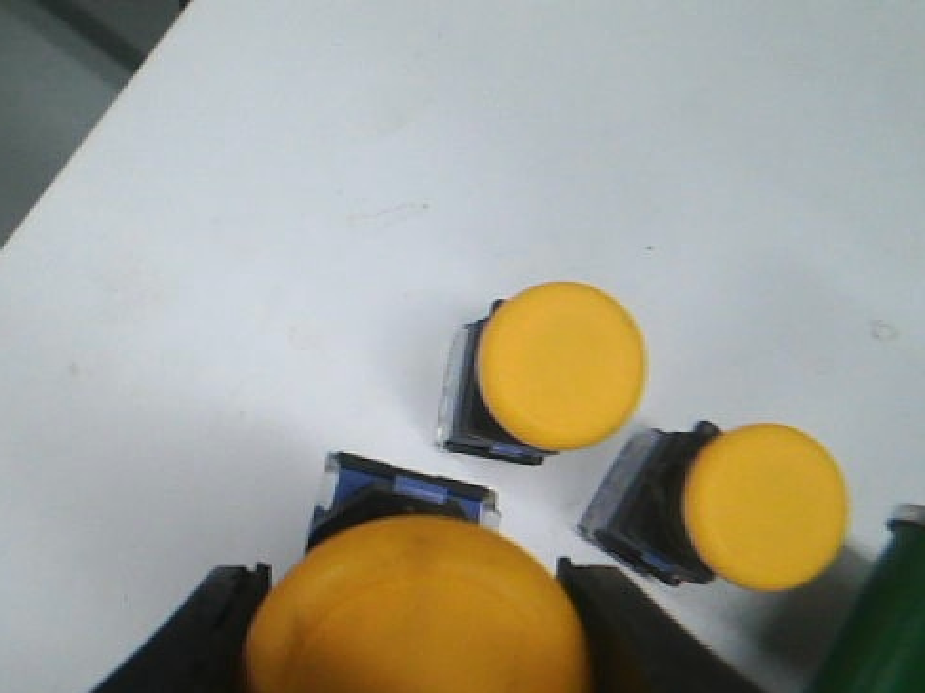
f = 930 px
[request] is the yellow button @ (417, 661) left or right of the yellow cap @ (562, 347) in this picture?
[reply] left
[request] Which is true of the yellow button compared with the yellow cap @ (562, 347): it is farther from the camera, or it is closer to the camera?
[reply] closer
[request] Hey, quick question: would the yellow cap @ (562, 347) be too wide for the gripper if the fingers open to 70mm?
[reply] nope
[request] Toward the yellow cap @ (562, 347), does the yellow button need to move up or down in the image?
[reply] up
